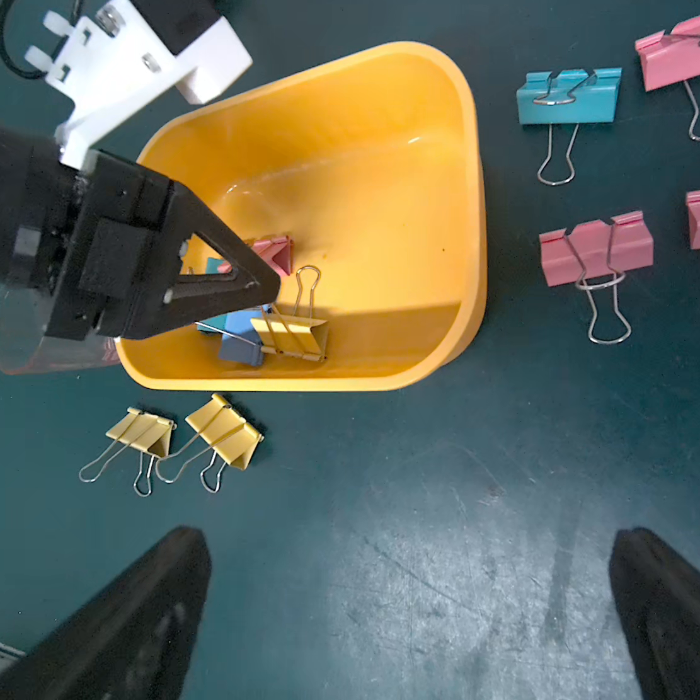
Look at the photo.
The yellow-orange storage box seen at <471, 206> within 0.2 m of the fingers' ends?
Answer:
Yes
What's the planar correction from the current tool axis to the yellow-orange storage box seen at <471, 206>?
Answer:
Right by 0.030 m, then up by 0.043 m
